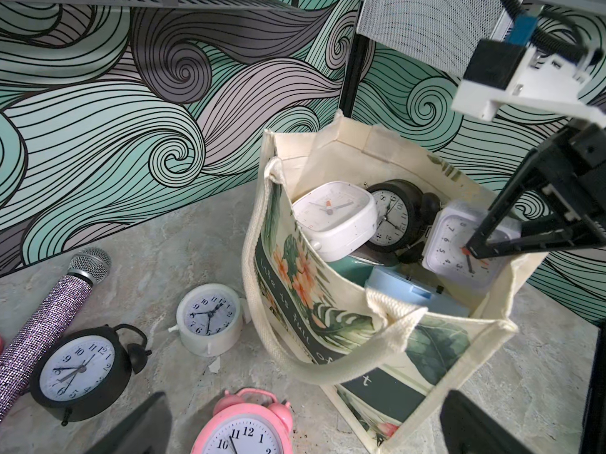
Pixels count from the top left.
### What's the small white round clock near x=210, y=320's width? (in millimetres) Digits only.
92

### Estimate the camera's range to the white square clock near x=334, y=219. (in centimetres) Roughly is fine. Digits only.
32

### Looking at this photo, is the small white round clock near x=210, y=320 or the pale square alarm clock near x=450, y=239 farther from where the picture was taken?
small white round clock

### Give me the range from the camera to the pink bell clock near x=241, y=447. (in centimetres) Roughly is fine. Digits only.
30

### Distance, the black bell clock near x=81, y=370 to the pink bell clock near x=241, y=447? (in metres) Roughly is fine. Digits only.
0.20

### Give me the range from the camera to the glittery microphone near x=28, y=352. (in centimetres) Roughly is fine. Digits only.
33

